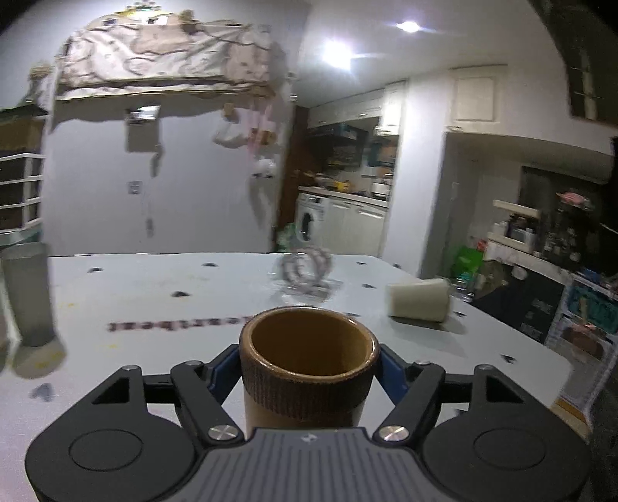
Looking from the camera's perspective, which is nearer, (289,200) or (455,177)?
(455,177)

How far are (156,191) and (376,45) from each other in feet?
5.366

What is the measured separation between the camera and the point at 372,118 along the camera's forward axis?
89.87 inches

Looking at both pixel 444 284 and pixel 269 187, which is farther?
pixel 269 187

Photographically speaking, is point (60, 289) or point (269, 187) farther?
point (269, 187)

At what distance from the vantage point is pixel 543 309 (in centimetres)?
117.9

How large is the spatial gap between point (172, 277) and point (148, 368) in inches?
10.76

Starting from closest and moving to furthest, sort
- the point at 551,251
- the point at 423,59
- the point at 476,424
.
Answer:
1. the point at 476,424
2. the point at 551,251
3. the point at 423,59

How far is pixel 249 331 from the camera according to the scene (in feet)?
0.431

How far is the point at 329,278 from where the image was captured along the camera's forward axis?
2.050 feet

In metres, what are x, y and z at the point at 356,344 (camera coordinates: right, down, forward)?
(0.024, 0.031, 0.143)

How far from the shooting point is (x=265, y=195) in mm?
1281

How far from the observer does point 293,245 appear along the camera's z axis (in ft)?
11.202

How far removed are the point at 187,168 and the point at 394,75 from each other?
1.765m

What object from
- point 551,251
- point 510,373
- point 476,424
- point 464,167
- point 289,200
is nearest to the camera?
point 476,424

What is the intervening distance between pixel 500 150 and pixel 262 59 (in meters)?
1.521

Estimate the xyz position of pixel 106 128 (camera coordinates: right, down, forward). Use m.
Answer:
(-0.824, -0.628, 0.833)

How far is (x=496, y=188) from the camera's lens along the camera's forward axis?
5.578 feet

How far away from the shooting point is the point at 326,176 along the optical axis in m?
3.381

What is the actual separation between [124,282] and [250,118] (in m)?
0.979

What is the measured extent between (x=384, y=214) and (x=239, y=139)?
53.69 inches

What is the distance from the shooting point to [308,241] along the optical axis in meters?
3.130

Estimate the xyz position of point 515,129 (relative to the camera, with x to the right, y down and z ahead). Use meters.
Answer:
(1.118, -0.826, 1.096)
